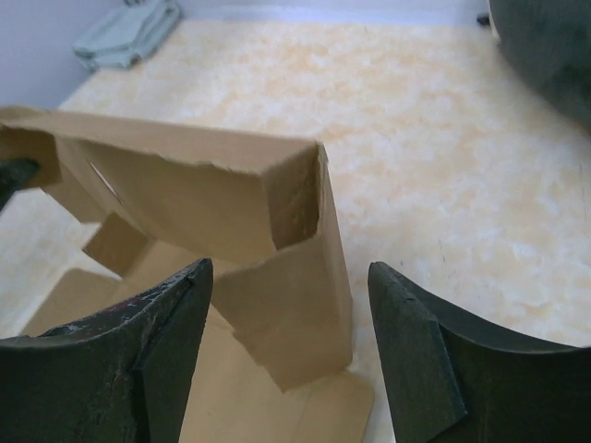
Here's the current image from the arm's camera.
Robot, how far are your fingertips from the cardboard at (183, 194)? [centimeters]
About 19.5 centimeters from the cardboard at (183, 194).
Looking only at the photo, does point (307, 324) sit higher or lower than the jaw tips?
Point (307, 324) is lower in the photo.
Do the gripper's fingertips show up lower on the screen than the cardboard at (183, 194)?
Yes.
